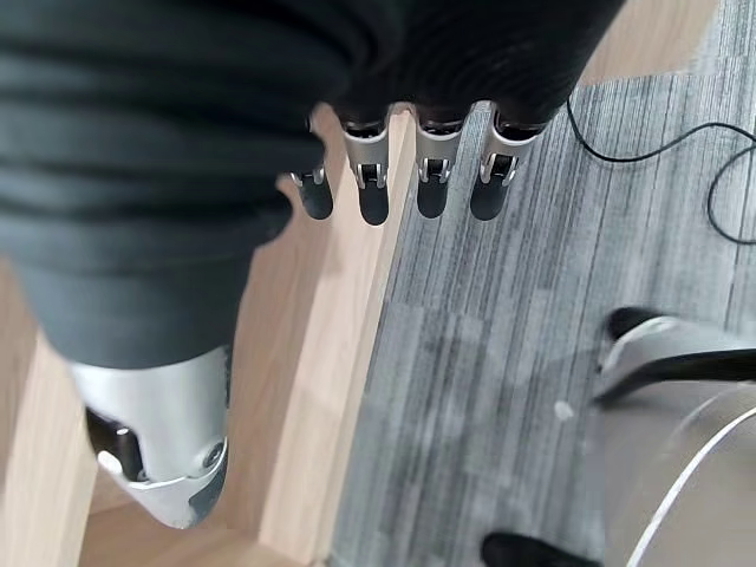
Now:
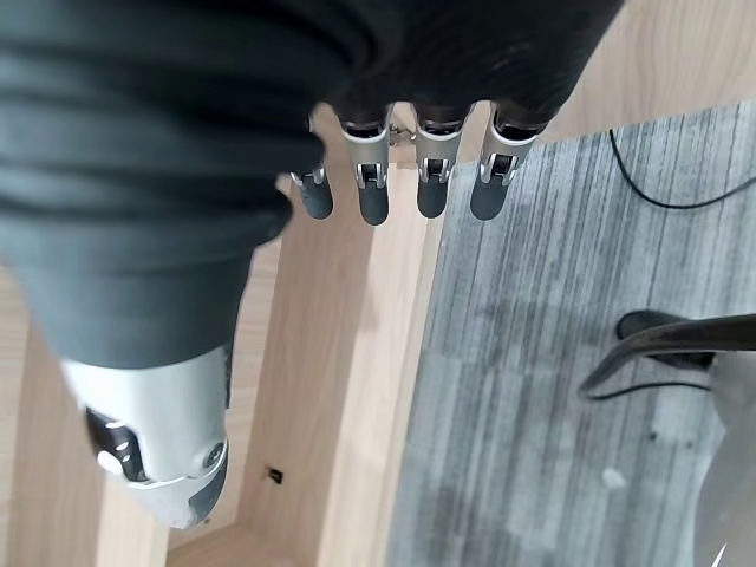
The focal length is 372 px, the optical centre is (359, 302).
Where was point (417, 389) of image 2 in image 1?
[378, 339]
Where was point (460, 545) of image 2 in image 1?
[415, 494]
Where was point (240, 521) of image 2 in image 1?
hidden
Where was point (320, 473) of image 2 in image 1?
[273, 425]
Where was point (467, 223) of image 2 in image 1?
hidden
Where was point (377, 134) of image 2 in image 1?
on the gripper
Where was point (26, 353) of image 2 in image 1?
out of view
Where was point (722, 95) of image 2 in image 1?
[664, 57]
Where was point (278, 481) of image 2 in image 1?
hidden
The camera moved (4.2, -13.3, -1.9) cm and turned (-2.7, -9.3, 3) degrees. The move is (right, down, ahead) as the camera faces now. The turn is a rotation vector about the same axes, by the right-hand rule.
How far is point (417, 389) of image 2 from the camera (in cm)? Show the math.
Same point in image 1: (378, 339)
Lens distortion: small
Without the rotation = (378, 339) rotated by (2.7, 9.3, -3) degrees = (441, 319)
Disparity in y = 319 − 389 = -70 px
Pixels from centre = 319 − 302 = 17 px
Depth = (focal length × move down − pixels from centre × move ahead) ÷ disparity = (372 × (-13.3) − 17 × (-1.9)) ÷ (-70) = (-4947.6 − (-32.3)) ÷ (-70) = -4915.3 ÷ (-70) = 70.2 cm
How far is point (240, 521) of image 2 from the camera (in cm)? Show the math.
Same point in image 1: hidden, so can't triangulate
Depth ≈ 80.4 cm
